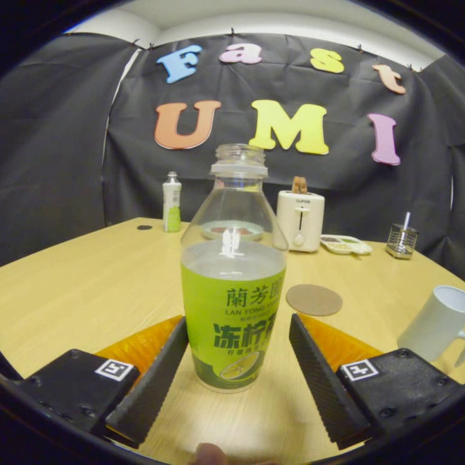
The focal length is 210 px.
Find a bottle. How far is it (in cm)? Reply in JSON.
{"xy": [235, 246], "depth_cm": 9.5}
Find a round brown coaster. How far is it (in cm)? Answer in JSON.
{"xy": [312, 299], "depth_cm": 28.8}
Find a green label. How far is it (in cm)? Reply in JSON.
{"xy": [229, 305], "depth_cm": 9.4}
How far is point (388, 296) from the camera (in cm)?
28.4
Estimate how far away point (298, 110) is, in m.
0.716
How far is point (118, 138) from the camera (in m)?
0.726
